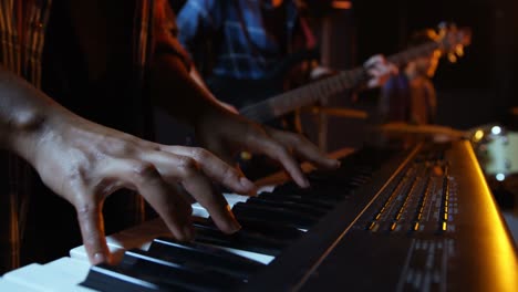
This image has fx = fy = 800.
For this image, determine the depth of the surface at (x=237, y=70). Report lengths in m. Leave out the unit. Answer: 2.21
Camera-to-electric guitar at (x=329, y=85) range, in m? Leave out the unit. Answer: 2.36
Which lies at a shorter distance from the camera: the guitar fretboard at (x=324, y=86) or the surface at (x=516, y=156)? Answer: guitar fretboard at (x=324, y=86)
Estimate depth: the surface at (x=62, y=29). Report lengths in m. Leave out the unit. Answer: 1.04
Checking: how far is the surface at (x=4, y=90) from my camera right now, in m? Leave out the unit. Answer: 0.72
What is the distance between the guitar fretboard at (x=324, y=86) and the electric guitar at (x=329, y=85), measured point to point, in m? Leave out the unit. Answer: 0.02
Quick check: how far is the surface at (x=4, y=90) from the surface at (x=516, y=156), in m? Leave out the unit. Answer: 2.65
